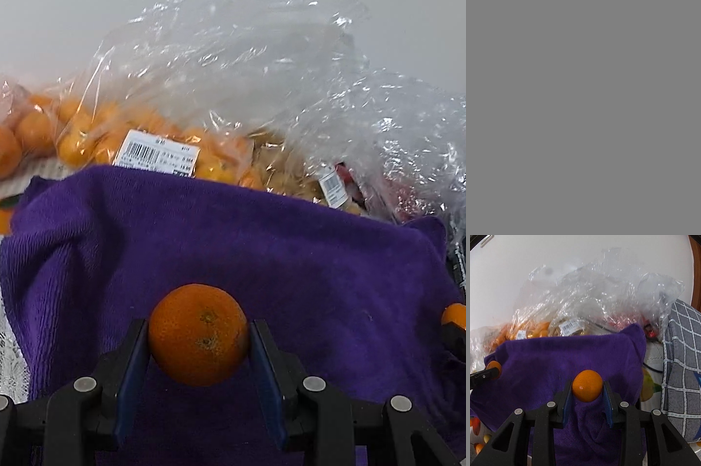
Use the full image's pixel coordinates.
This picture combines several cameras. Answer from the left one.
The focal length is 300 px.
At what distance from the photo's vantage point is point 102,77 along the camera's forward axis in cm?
19.9

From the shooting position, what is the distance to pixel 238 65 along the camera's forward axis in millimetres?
243

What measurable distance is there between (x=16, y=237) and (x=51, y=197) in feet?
0.122

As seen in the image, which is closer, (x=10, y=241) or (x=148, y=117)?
(x=10, y=241)

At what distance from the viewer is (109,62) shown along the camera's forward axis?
0.198m

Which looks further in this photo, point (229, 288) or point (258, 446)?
point (229, 288)

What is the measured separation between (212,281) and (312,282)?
0.253ft

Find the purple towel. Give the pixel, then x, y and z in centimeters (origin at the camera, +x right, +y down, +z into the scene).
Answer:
(252,244), at (1.4, 0.8, 21.0)

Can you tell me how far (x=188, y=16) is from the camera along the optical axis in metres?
0.202

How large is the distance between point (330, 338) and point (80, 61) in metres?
0.300

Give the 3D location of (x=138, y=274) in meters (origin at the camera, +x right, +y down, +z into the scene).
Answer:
(-0.054, 0.023, 0.163)

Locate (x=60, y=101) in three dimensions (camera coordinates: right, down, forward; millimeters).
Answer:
(-137, -111, 199)

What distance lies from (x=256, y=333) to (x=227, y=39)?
0.241m

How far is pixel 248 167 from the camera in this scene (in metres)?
0.237

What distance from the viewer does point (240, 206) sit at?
0.657ft

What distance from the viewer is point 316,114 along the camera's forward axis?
269 mm

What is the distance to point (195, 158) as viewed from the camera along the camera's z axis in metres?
0.212

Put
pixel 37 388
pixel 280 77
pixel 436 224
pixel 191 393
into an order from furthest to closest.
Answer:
pixel 436 224 → pixel 280 77 → pixel 191 393 → pixel 37 388
